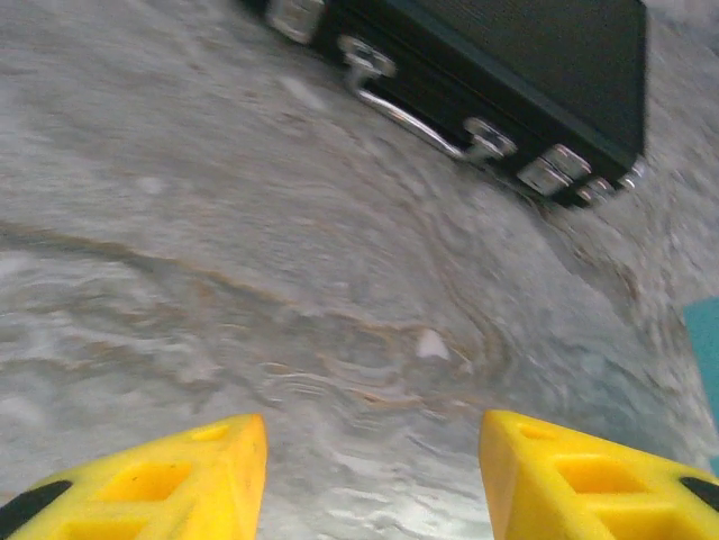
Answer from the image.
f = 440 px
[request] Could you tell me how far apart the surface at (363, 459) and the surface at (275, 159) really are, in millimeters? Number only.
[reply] 175
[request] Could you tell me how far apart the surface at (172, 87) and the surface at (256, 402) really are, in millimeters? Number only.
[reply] 181
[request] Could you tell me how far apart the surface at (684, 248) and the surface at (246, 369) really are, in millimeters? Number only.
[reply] 405
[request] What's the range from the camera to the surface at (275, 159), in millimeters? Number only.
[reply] 261
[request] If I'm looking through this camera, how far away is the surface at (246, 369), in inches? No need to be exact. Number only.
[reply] 9
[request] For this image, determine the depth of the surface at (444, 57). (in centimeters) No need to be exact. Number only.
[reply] 26
